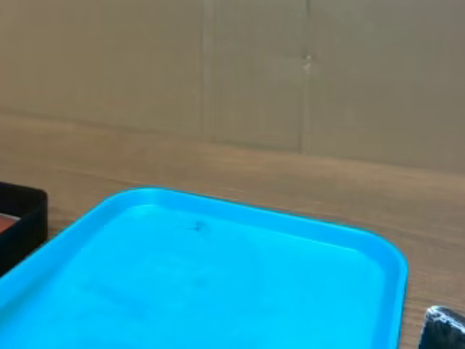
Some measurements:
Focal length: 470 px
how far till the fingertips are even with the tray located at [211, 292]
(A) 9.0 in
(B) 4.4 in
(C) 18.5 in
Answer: (A)
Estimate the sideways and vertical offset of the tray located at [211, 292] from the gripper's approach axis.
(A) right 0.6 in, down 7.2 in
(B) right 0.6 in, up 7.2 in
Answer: (A)
